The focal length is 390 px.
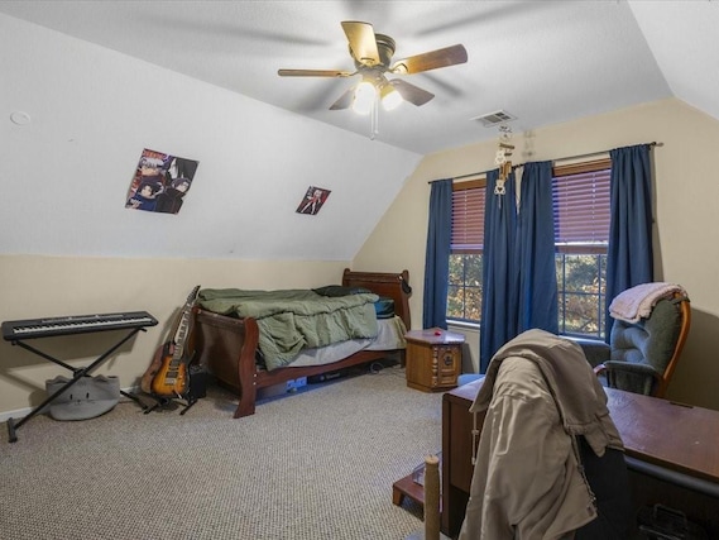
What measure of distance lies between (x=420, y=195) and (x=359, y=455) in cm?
301

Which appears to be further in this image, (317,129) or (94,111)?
(317,129)

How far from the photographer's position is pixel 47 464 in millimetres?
2287

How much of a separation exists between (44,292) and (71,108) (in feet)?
5.00

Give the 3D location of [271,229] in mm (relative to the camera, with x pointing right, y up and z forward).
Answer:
(-980, 448, 4301)

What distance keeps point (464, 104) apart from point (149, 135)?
240cm

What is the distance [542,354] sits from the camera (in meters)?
1.00

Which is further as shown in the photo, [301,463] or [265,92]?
[265,92]

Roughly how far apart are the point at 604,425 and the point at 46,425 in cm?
349

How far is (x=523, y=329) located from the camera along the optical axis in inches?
136

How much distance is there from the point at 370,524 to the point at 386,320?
8.51ft

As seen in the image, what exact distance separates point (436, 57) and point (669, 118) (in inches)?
81.9

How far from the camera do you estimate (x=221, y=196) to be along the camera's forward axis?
12.0ft

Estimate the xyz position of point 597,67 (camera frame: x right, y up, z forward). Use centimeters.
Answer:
(149, 126, 241)

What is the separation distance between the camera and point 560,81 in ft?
8.53

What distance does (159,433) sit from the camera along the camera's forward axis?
8.95 ft

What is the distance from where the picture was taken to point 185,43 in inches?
89.1

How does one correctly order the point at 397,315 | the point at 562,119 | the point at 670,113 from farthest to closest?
the point at 397,315 > the point at 562,119 > the point at 670,113

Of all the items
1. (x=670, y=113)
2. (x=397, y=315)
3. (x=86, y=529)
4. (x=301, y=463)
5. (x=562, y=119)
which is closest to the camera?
(x=86, y=529)

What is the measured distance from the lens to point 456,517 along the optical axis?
1647mm

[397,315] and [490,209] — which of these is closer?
[490,209]

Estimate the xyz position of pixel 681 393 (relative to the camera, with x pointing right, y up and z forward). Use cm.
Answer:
(230, -88, 273)

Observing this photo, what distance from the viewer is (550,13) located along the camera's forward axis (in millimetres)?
1902
